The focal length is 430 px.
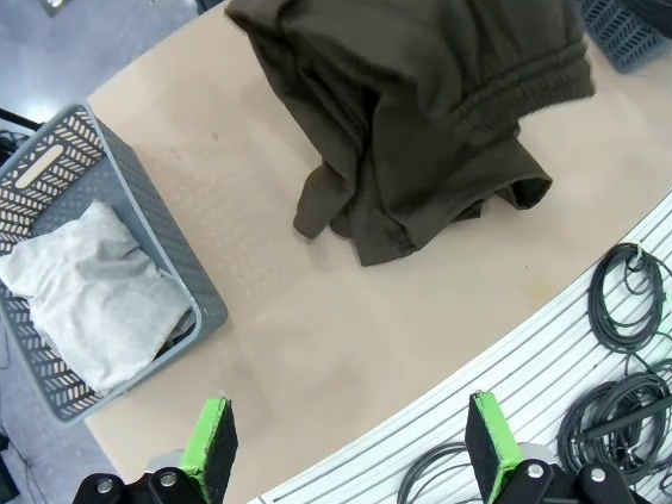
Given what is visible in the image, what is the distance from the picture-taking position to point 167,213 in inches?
19.48

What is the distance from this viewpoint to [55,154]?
17.82 inches

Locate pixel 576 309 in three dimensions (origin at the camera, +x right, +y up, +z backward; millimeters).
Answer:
(392, -91, -625)

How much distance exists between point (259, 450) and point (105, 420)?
21.8 cm

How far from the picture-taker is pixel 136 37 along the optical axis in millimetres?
1507

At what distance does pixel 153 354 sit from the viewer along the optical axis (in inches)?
16.02

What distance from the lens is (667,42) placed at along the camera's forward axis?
15.55 inches

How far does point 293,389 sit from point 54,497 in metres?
1.678

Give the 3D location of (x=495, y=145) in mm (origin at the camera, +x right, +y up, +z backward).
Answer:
(175, 118, -445)

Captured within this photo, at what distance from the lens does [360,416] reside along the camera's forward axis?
0.484 meters

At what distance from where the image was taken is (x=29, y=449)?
1.360 metres

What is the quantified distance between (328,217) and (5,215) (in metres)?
0.434

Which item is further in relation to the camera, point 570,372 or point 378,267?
point 570,372

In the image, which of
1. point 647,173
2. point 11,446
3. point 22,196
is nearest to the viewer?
point 22,196

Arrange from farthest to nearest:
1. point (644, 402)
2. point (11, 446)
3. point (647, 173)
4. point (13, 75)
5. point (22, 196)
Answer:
point (13, 75)
point (11, 446)
point (644, 402)
point (647, 173)
point (22, 196)

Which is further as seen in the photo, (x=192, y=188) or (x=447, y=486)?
(x=447, y=486)

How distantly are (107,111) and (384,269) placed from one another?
0.443 meters

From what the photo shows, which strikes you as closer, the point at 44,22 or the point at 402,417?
the point at 402,417

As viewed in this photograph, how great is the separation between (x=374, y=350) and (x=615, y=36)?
0.560m

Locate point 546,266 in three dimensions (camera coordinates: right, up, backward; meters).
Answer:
(0.261, -0.016, -0.493)

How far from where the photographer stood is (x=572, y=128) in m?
0.509

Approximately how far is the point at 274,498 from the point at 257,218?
44.8cm

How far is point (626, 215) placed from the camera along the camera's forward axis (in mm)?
495
